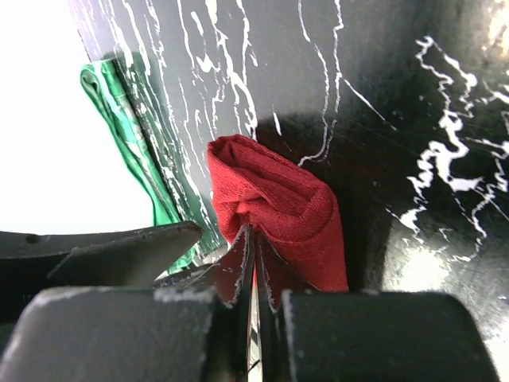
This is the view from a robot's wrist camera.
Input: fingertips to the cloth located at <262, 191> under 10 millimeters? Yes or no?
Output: No
